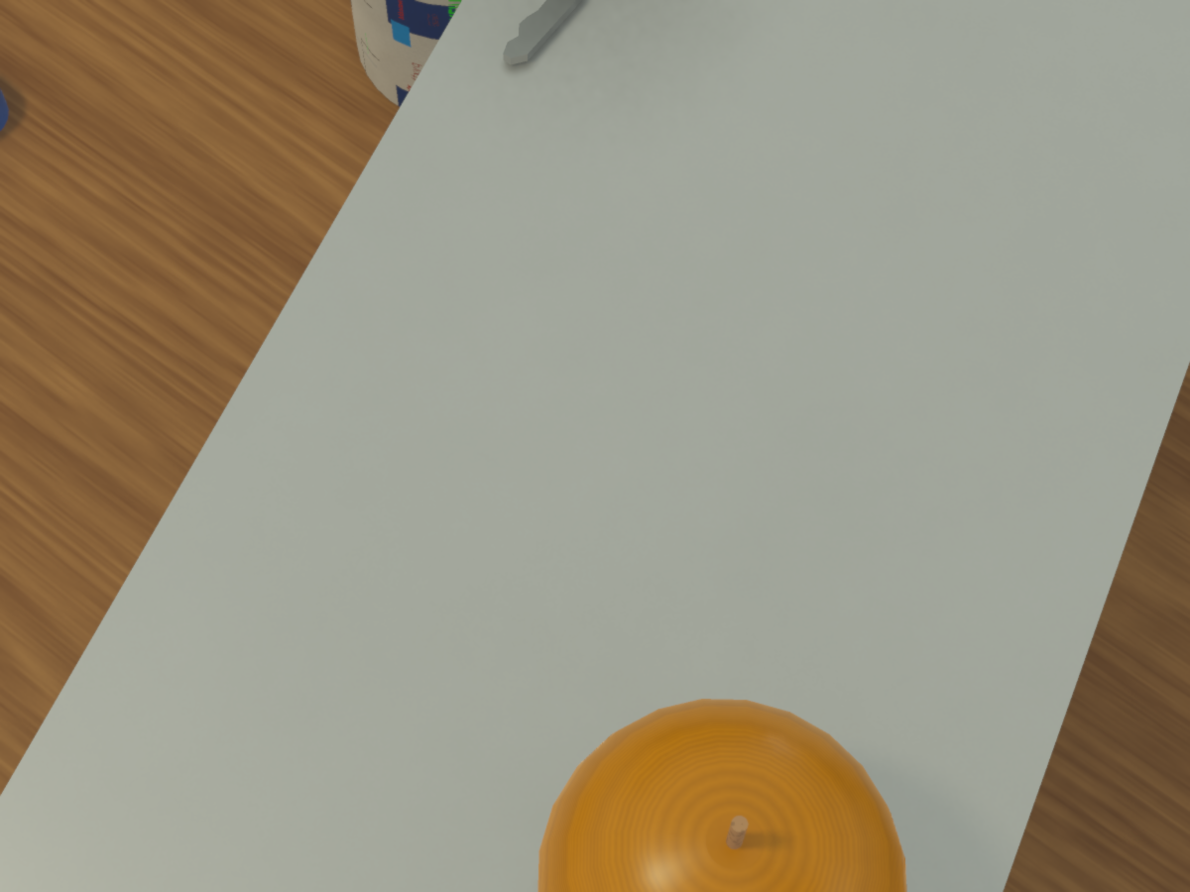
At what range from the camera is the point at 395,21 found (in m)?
0.637

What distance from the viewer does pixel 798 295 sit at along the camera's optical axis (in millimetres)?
414

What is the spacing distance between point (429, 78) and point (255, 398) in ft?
0.273

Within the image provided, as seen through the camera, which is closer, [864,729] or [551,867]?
[551,867]

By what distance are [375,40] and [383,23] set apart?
0.015 metres

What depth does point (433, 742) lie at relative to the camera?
37.2cm

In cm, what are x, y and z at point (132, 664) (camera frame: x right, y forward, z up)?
(-8.6, 37.7, -4.1)

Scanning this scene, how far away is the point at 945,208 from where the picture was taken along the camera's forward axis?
42.3 centimetres

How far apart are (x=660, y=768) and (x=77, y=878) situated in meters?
0.114

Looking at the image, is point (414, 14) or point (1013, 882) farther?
point (414, 14)

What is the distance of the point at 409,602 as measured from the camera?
384mm

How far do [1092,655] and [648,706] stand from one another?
10.65 inches

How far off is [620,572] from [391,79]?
1.070ft

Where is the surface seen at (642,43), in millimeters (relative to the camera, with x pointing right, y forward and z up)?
(10, 440, 87)

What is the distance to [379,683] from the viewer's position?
14.83 inches

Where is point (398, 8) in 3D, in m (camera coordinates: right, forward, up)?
(-0.061, 0.630, 0.136)

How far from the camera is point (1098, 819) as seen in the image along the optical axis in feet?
1.922

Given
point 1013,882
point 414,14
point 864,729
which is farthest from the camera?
point 414,14

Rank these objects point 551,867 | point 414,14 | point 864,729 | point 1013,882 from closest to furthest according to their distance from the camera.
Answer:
1. point 551,867
2. point 864,729
3. point 1013,882
4. point 414,14

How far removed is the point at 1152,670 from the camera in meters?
0.605

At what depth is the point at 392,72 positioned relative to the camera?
0.666 metres

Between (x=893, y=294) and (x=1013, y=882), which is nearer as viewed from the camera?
(x=893, y=294)

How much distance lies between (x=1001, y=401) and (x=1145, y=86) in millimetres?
85
